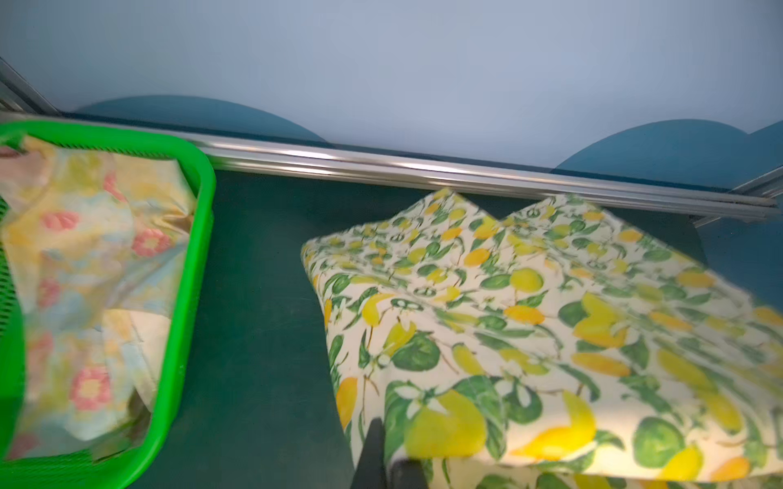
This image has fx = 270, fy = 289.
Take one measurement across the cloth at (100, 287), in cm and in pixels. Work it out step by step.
Physical size ≈ 31.3 cm
Opposite edges: (96, 151), (105, 440)
Size in the image = √((105 - 96)² + (440 - 151)²) = 289 px
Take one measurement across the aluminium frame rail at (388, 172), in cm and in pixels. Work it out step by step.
Physical size ≈ 4.8 cm
Opposite edges: (387, 185), (390, 155)
Size in the image = √((390 - 387)² + (185 - 155)²) = 30 px
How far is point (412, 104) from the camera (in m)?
0.361
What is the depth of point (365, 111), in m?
0.368
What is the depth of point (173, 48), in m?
0.289
